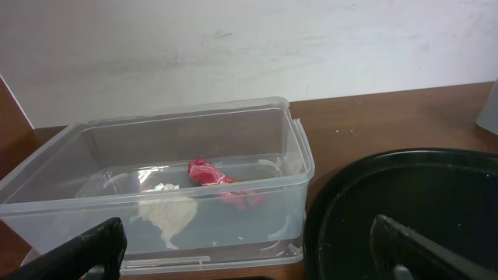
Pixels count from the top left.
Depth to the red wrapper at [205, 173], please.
0.371 meters
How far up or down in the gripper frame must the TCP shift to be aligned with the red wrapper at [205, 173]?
down by 0.135 meters
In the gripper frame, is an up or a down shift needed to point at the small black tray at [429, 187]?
down
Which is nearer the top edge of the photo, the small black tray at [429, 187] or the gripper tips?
the small black tray at [429, 187]
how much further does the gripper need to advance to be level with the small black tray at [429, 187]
0.195 meters
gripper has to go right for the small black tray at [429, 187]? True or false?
true
